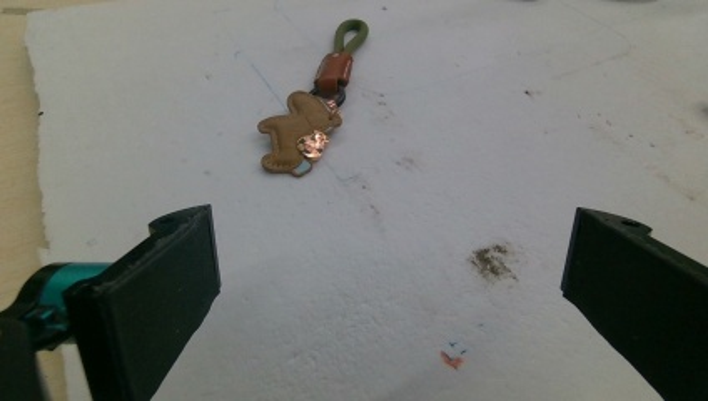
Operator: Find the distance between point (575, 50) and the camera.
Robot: Estimated at 325 mm.
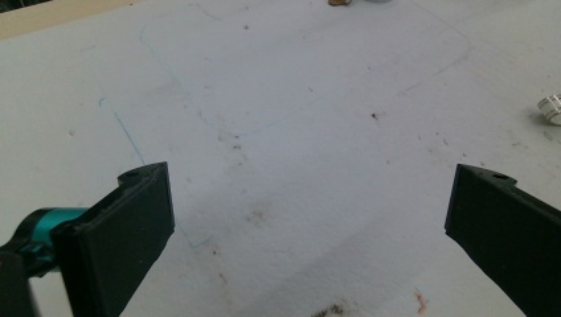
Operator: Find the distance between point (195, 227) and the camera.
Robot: Estimated at 180 mm.
